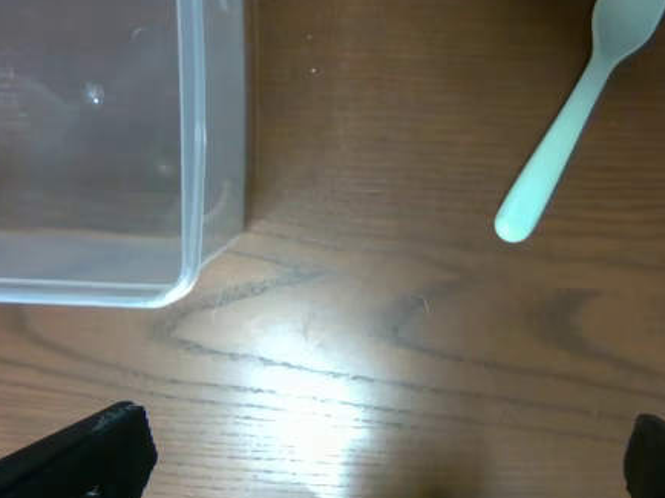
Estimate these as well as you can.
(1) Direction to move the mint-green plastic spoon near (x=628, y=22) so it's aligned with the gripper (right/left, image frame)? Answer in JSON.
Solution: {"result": "left"}
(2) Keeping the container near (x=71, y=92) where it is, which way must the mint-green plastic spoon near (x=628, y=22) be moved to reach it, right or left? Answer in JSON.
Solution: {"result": "left"}
